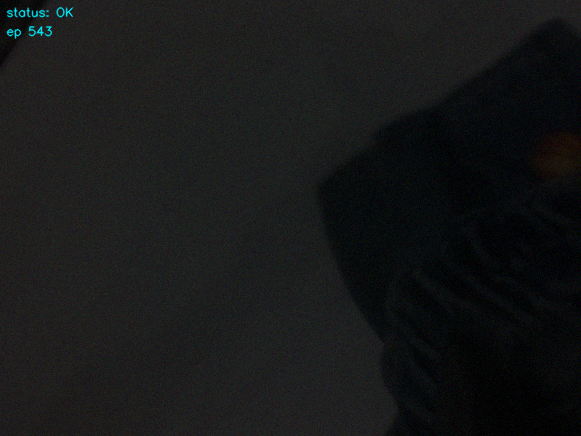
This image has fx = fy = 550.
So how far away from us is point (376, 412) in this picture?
I'd estimate 33 cm.
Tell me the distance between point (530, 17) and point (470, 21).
~4 cm
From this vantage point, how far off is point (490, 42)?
35 cm, roughly.
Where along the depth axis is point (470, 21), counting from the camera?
It's 37 cm away.
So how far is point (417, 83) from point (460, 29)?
Close to 4 cm.
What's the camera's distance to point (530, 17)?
The depth is 34 cm.
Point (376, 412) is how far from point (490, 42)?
Roughly 24 cm.
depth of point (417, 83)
Somewhere near 37 cm.
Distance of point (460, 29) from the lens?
Close to 37 cm.
